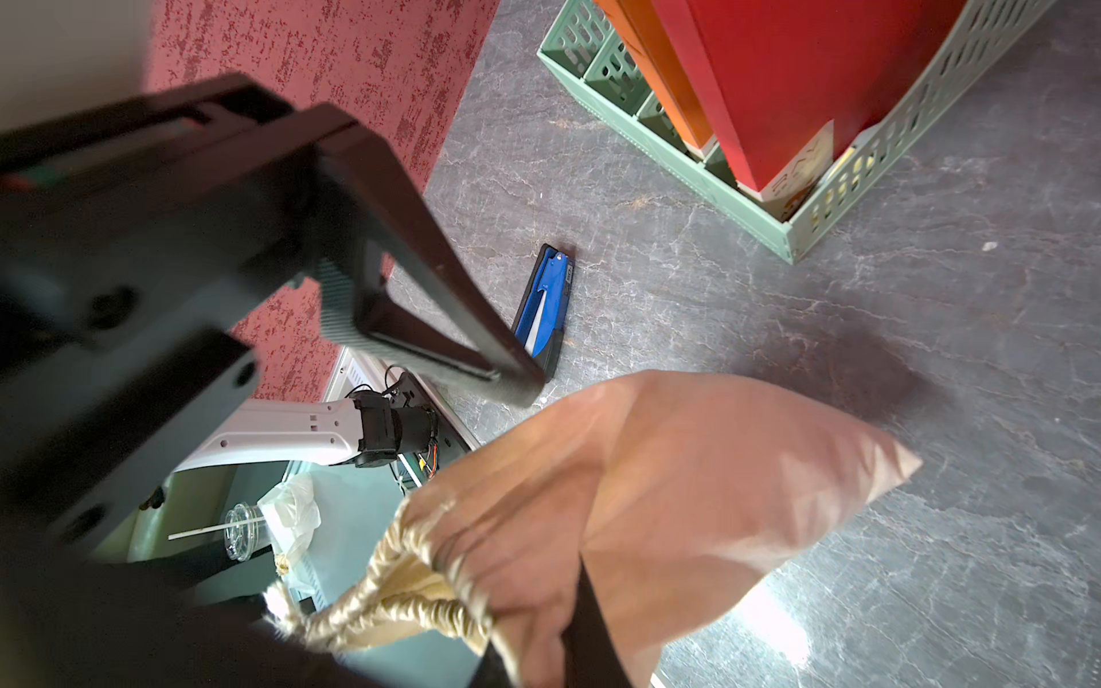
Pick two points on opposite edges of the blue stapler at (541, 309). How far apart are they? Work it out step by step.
Real size ≈ 5.5 cm
Endpoints: (520, 306), (565, 314)
Size in the image = √((565 - 520)² + (314 - 306)²) = 46 px
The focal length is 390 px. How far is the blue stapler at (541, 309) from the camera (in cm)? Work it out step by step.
Depth = focal length · real size / size in the image = 390 · 5.5 / 46 = 46.6 cm
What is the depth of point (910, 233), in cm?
29.4
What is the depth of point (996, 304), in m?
0.27
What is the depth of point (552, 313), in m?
0.46
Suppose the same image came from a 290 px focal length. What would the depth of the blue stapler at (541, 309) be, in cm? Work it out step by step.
Depth = focal length · real size / size in the image = 290 · 5.5 / 46 = 34.7 cm
